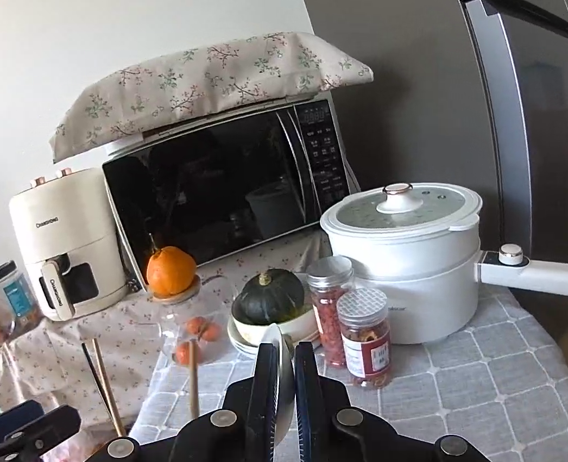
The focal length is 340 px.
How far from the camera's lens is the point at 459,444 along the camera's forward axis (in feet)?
0.196

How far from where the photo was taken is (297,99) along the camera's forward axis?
61.1 centimetres

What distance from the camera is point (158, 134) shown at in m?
0.540

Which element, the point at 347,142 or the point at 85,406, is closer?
the point at 85,406

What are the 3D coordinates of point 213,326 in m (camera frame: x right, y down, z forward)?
(-0.124, 0.166, 0.561)

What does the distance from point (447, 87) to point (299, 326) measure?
0.509 m

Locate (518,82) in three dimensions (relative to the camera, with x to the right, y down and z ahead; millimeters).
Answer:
(365, -247, 396)

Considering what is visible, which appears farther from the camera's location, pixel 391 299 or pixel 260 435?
pixel 391 299

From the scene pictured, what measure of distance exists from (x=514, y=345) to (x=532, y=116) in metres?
0.370

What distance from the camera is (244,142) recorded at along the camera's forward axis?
59.3cm

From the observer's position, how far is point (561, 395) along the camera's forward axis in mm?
244

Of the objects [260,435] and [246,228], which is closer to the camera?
[260,435]

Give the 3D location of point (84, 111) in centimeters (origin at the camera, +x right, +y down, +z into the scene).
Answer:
(-32.3, -20.5, 45.5)

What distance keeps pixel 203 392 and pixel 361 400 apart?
0.229 meters

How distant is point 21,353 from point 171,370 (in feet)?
1.250

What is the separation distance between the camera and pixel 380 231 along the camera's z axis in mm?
376

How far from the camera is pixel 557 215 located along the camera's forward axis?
49.7 centimetres

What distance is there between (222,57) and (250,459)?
0.595 meters

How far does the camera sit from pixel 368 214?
451 millimetres

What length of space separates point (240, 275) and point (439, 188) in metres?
0.414

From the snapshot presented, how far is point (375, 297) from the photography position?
14.21 inches

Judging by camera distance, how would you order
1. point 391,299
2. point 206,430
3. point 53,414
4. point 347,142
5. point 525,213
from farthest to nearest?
point 347,142 > point 525,213 > point 391,299 > point 53,414 > point 206,430

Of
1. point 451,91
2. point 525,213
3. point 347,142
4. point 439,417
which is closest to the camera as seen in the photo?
point 439,417
